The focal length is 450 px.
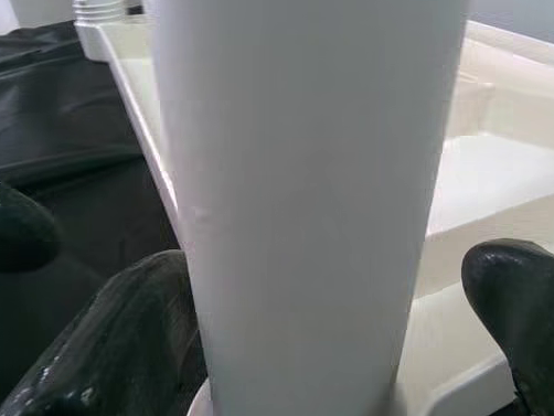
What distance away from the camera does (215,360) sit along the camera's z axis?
0.079 m

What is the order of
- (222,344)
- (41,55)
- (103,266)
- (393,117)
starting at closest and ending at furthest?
(393,117), (222,344), (103,266), (41,55)

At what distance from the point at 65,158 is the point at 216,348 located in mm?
233

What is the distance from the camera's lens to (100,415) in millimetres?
59

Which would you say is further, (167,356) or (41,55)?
(41,55)

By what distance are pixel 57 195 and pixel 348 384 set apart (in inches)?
8.51

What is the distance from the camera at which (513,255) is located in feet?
0.264

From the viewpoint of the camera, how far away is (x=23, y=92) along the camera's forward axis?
0.385 m

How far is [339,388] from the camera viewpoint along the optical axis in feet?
0.243

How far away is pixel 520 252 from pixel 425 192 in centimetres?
3.1

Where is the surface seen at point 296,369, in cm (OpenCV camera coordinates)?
(0.3, 2.6, 7.1)

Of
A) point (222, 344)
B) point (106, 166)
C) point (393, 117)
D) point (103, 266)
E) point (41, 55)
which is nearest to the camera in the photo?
point (393, 117)

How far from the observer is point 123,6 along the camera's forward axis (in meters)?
0.433

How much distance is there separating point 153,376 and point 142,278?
0.016m

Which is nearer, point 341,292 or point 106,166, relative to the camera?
point 341,292

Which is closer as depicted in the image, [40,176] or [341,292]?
[341,292]

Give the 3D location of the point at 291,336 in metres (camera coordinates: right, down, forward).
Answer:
(0.002, 0.019, 0.067)

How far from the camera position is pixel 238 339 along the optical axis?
70 millimetres

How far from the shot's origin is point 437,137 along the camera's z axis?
61 mm

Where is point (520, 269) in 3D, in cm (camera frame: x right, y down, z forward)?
(4.4, 1.1, 7.7)

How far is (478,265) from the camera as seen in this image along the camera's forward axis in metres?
0.088

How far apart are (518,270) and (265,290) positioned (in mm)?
47
